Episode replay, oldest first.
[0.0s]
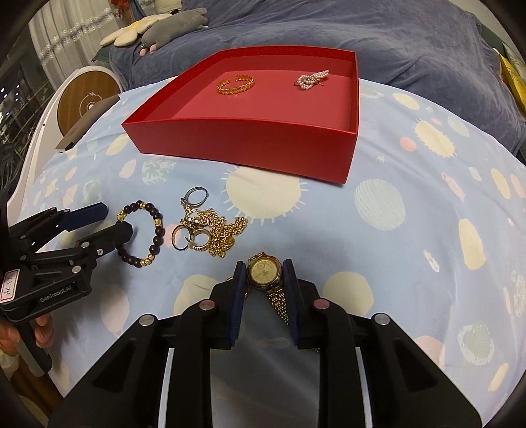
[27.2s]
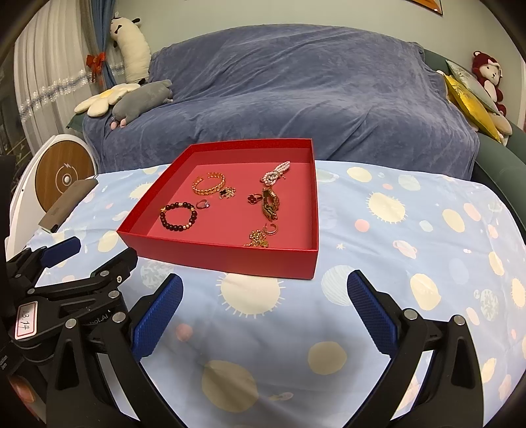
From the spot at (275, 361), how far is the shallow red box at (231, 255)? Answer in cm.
Around 10.9 cm.
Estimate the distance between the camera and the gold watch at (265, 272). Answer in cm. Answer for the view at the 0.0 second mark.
Around 11.9 cm.
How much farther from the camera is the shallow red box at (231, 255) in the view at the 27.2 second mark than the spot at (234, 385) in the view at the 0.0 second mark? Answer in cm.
9.8 cm.
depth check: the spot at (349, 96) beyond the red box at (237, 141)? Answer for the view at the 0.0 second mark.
Yes.
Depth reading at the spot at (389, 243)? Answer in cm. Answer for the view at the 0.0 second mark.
Around 12.4 cm.
